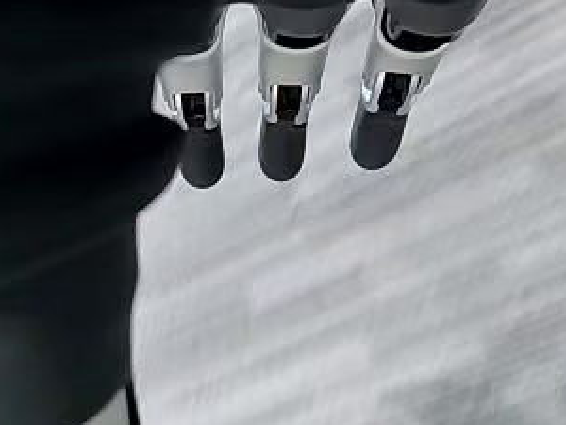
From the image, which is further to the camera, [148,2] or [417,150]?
[417,150]

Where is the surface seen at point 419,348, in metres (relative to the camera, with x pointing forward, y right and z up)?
(0.508, 0.119, -0.119)

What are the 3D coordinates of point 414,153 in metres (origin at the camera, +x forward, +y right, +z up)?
(0.548, 0.123, 0.055)

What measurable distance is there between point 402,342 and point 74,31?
49.6cm

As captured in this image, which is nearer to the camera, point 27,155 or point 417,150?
point 27,155

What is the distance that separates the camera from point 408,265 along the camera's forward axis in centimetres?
52.7

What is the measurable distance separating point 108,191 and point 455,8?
0.289 ft

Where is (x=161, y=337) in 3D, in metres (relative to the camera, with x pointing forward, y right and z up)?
(0.572, -0.125, -0.127)

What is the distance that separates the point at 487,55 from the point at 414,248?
0.195 m

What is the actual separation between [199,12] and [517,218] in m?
0.498

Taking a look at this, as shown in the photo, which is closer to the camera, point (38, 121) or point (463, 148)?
point (38, 121)

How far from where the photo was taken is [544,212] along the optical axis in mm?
510

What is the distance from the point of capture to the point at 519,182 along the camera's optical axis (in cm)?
51.9

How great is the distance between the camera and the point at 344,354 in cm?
52.2

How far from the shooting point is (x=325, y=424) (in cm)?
51.3

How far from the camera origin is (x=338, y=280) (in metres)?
0.539

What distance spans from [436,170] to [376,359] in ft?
0.595

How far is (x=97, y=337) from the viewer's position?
2.43 inches

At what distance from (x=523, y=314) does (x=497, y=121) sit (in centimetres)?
17.3

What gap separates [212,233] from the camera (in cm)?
58.3

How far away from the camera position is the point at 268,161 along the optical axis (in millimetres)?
201
